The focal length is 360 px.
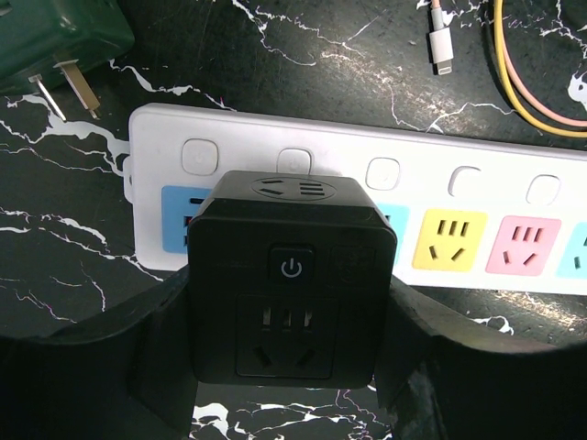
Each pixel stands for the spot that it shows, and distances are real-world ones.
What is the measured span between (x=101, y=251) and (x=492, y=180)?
21.2cm

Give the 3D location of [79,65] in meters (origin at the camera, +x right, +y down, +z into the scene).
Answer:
(-0.089, -0.065, 0.145)

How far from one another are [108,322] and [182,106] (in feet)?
0.356

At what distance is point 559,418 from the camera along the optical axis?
4.7cm

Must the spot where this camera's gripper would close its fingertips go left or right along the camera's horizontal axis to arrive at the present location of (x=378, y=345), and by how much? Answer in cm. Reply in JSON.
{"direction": "right", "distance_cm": 2.8}

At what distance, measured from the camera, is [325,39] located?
0.171m

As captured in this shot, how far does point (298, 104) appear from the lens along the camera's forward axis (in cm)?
18.1

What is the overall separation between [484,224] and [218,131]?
138 millimetres

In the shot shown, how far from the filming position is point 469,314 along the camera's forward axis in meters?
0.240

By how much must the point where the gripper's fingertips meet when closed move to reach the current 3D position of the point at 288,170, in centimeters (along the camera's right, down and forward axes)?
(-0.1, -4.3, 1.4)

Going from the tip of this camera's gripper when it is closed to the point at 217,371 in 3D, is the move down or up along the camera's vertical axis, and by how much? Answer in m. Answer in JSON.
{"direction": "down", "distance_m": 0.028}

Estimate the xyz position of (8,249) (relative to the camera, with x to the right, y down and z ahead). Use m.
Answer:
(-0.160, 0.015, 0.198)

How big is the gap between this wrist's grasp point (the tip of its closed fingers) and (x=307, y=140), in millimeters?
57

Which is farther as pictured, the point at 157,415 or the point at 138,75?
the point at 138,75

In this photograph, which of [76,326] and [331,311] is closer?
[76,326]

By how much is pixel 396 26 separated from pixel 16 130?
194 mm

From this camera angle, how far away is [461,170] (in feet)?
0.556

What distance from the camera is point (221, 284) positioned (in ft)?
0.336

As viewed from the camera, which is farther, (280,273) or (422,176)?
(422,176)

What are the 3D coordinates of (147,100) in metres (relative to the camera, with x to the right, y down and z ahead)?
(-0.073, -0.061, 0.175)

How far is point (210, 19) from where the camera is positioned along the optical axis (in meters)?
0.164

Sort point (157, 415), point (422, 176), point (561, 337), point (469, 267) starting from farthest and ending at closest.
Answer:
point (561, 337), point (469, 267), point (422, 176), point (157, 415)

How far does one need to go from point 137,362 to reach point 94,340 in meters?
0.015

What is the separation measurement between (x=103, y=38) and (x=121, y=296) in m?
0.144

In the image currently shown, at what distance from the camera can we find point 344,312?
0.351 ft

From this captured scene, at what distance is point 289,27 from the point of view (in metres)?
0.168

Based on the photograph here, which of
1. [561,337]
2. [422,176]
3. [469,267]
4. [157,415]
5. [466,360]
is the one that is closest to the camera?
[466,360]
